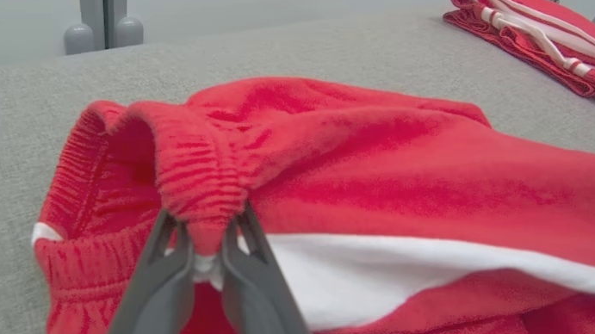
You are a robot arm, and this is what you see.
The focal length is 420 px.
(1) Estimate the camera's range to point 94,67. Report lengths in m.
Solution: 0.262m
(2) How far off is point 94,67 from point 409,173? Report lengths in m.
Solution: 0.216m
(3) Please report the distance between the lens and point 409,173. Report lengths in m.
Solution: 0.148m
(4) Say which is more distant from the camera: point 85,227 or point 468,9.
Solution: Point 468,9
